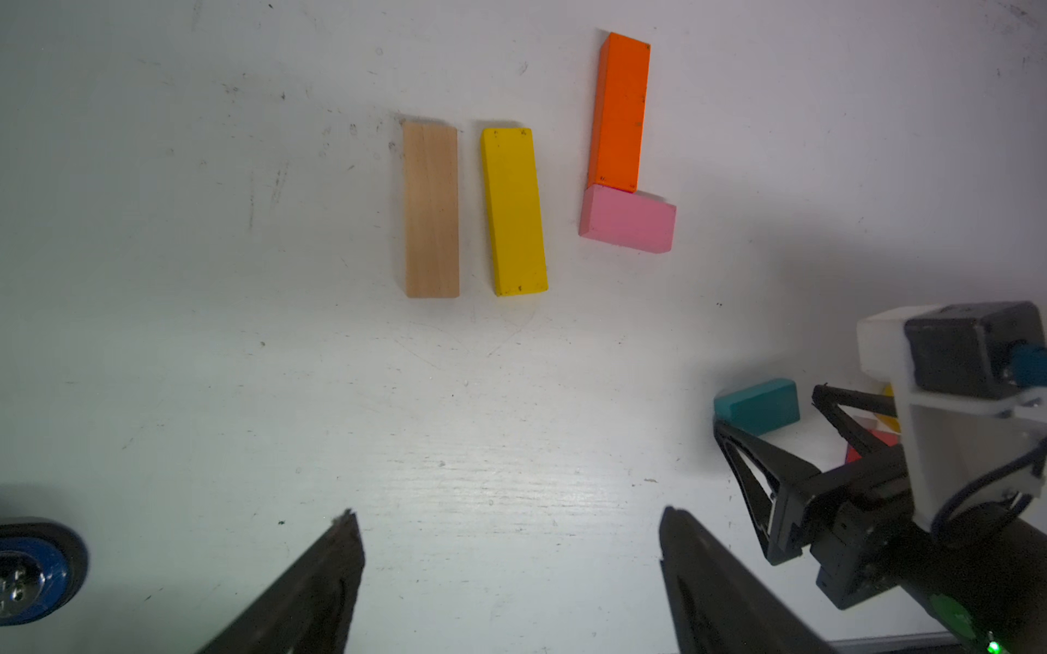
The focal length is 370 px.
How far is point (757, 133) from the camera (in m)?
0.267
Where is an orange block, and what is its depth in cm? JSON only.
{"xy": [619, 110], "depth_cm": 22.5}
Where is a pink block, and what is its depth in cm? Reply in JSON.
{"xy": [627, 219], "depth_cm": 22.6}
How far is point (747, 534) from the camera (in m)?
0.271
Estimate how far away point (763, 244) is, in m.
0.269
